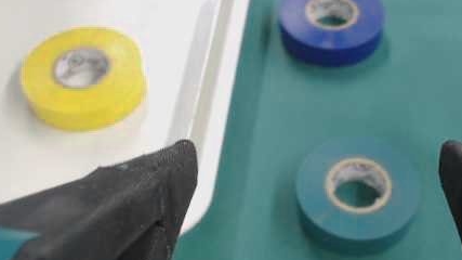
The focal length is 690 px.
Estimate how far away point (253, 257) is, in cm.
38.2
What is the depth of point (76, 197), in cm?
11.5
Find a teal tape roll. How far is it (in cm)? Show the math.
Location: (340, 225)
Opposite edges: (297, 195), (419, 195)
Apparent size = 419 - 297 = 122 px
Physical size ≈ 6.9 cm
Distance = focal length × physical size / apparent size = 690 × 6.9 / 122 = 39.0 cm
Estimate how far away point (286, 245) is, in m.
0.39
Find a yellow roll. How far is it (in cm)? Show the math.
Location: (82, 79)
Opposite edges: (23, 89), (141, 68)
Apparent size = √((141 - 23)² + (89 - 68)²) = 120 px
Physical size ≈ 7.2 cm
Distance = focal length × physical size / apparent size = 690 × 7.2 / 120 = 41.4 cm
